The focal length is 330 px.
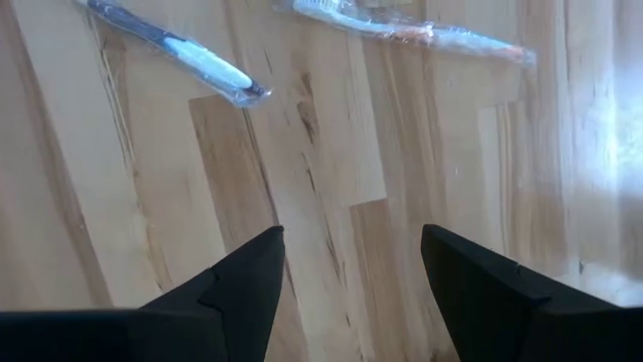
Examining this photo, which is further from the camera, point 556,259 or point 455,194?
point 556,259

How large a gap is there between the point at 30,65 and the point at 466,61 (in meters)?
0.31

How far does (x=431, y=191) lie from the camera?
271 mm

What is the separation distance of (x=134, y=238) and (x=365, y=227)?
17.4cm

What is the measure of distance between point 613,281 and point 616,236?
0.04 m

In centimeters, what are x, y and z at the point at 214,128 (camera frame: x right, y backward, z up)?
(-8.1, -23.4, 3.8)

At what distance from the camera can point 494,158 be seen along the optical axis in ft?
0.91

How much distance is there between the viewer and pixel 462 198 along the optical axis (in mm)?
276

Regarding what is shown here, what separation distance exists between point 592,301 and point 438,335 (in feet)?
0.86

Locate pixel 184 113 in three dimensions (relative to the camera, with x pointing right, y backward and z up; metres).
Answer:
(-0.101, -0.229, 0.048)

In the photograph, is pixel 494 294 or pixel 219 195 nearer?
pixel 494 294

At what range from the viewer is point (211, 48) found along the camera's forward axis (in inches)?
8.90

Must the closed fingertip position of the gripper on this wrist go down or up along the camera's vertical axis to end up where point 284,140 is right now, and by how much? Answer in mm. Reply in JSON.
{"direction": "up", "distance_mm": 49}

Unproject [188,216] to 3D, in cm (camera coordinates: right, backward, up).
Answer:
(-10.3, -23.9, -2.7)

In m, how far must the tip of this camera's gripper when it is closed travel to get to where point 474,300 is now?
0.04

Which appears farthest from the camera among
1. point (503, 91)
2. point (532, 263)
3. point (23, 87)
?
point (532, 263)

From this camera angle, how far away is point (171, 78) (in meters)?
0.22

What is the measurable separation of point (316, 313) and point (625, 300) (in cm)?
31.3

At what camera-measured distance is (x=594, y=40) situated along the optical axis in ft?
0.91

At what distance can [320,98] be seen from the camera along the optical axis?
24.4 cm

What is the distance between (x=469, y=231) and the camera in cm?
28.3

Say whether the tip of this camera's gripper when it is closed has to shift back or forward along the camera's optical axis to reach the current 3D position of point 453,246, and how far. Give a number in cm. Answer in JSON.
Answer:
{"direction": "back", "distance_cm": 2.3}

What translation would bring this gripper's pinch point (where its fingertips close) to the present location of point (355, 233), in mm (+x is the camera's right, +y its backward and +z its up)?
(12, -155, -24)

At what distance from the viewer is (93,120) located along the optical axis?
0.719 feet

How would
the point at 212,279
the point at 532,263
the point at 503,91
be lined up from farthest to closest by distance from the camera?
the point at 532,263 → the point at 503,91 → the point at 212,279

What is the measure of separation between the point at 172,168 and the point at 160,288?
9.1 centimetres

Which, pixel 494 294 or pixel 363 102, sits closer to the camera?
pixel 494 294
